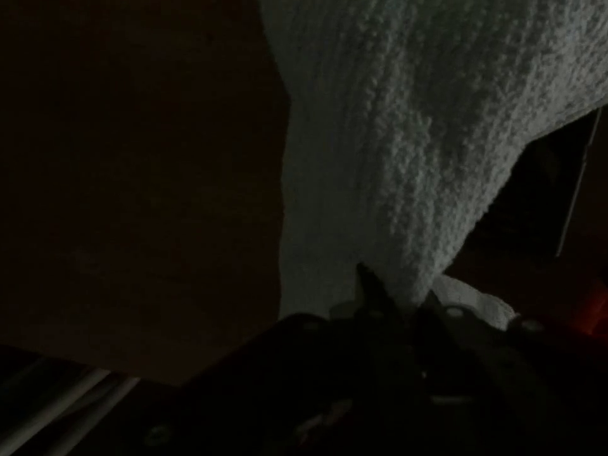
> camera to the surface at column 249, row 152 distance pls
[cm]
38.6
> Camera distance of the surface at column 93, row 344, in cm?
54.2
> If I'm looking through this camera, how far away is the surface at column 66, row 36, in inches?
15.0
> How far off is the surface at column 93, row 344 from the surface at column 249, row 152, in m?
0.323
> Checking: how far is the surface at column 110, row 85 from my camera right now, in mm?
391
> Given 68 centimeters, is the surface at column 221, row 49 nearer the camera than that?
Yes.
